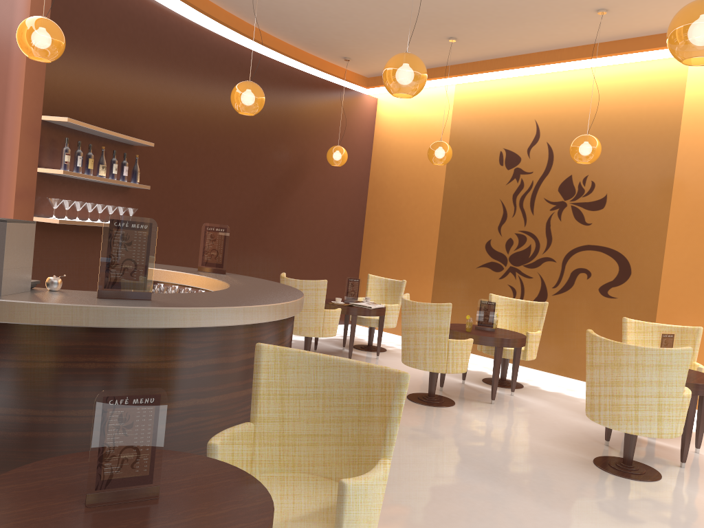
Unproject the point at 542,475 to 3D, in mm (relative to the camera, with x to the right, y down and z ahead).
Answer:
(1343, 1489, 4293)

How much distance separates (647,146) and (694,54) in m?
4.53

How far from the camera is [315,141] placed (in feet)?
29.6

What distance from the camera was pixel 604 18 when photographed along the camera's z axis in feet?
20.3

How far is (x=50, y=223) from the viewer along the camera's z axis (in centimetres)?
545

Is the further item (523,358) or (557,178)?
(557,178)

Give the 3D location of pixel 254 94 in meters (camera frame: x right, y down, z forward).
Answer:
(-0.84, -1.45, 5.21)

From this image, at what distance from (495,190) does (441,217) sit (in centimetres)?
94

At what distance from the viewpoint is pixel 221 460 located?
2423 millimetres

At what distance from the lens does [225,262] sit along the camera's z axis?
16.8ft

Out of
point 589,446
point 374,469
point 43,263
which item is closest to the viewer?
point 374,469

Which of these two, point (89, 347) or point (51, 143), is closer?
point (89, 347)

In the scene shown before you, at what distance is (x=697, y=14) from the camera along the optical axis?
8.86 ft

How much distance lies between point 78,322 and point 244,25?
5.68 metres

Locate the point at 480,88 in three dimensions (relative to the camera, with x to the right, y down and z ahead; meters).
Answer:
(1.80, -2.45, 8.50)

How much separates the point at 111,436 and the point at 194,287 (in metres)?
3.19

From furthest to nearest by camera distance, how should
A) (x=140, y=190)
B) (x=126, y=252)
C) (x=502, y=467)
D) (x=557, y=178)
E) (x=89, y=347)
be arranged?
(x=557, y=178), (x=140, y=190), (x=502, y=467), (x=126, y=252), (x=89, y=347)

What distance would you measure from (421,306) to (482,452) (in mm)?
1501

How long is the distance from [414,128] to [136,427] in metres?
8.07

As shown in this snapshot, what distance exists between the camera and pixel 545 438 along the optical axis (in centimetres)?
518

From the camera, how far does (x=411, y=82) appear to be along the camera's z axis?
395cm

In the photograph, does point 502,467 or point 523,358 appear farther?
point 523,358

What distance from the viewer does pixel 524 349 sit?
688 cm
